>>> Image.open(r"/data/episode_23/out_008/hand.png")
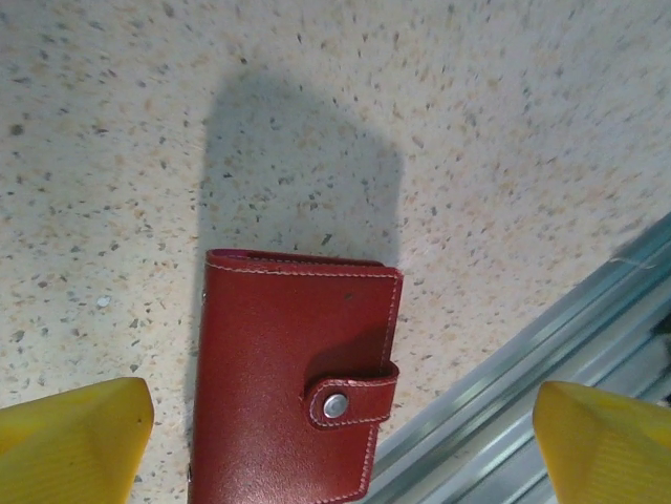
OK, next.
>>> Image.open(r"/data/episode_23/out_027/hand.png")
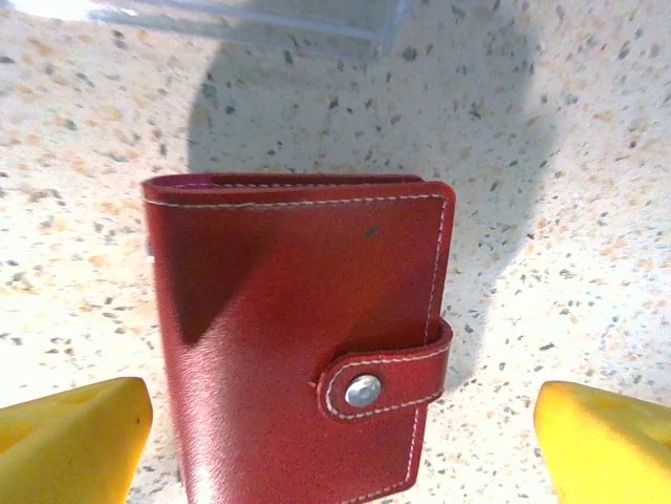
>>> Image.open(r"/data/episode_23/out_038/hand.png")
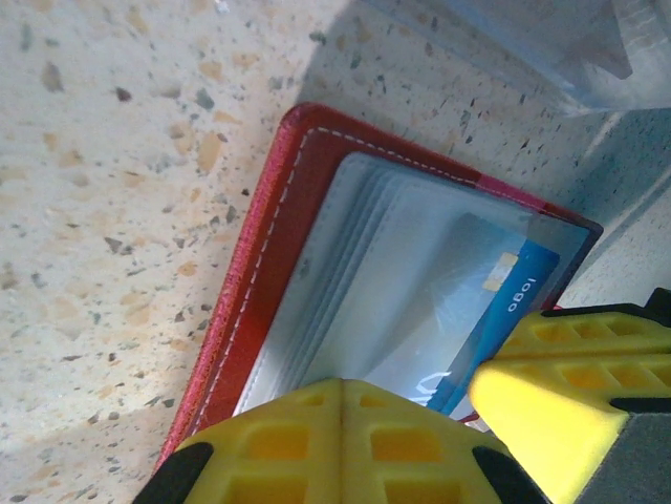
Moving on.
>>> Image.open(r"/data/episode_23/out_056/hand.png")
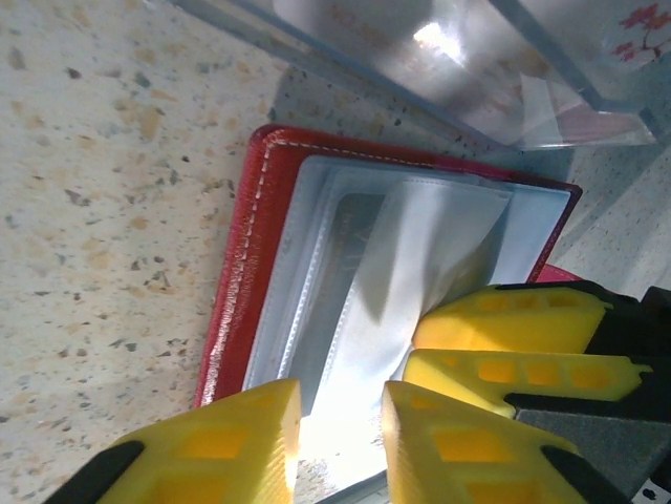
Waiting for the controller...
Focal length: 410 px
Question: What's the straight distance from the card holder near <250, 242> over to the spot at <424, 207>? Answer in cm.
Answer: 5.3cm

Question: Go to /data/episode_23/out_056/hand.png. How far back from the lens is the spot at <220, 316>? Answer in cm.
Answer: 9.6cm

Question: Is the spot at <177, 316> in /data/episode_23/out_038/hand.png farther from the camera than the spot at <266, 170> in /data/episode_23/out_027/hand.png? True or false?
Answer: false

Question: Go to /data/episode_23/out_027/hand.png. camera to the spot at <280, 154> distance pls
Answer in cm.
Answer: 10.6cm

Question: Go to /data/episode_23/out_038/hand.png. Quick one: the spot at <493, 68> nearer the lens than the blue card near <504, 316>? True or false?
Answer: true

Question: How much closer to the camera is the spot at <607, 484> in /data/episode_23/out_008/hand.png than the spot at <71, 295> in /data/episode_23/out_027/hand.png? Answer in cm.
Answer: 4.1cm

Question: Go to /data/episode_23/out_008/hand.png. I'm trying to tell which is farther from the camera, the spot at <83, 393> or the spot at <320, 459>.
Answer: the spot at <320, 459>

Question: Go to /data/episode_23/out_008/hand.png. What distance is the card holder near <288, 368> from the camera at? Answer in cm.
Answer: 14.8cm

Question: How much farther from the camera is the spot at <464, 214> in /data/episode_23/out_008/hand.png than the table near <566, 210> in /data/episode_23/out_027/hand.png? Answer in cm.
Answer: 5.2cm

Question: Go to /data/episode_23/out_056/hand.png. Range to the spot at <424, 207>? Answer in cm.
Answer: 11.7cm

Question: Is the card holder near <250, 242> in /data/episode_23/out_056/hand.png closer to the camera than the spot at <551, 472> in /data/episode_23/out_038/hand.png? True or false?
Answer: true

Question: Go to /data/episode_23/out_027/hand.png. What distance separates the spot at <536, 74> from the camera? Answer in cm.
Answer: 11.1cm

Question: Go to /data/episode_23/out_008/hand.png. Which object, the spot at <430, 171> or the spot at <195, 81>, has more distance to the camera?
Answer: the spot at <430, 171>

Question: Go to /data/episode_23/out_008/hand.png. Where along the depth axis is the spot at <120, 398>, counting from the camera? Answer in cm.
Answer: 8.2cm

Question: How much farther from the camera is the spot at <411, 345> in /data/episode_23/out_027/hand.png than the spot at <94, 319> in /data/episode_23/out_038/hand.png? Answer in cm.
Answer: 5.0cm

